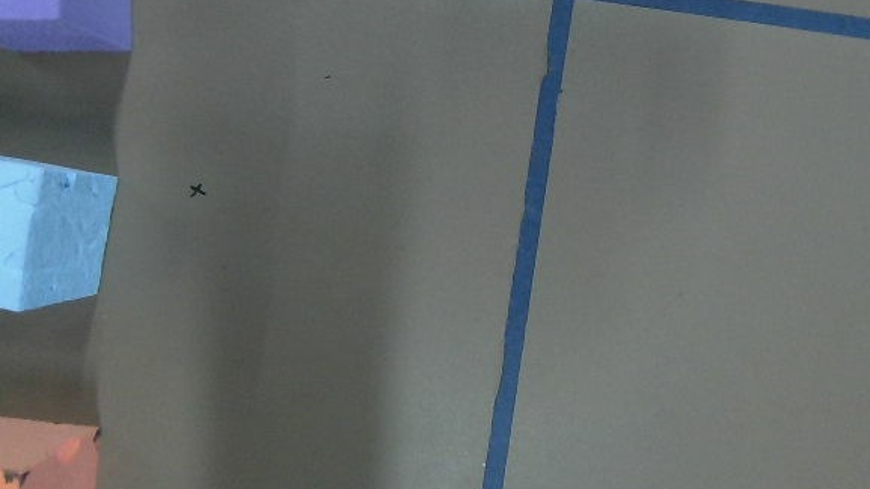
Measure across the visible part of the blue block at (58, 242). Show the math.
Real span ≈ 6.2 cm
Edges: (58, 166), (58, 304)
Apparent span = 304 - 166 = 138 px
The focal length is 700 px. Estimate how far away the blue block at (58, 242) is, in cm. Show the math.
Distance from the camera = focal length · real span / apparent span = 700 · 6.2 / 138 = 31.4 cm
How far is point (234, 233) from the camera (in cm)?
34.6
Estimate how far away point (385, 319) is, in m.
0.349
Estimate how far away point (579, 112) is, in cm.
34.6
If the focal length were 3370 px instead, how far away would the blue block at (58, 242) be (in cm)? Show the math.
Distance from the camera = focal length · real span / apparent span = 3370 · 6.2 / 138 = 151.4 cm
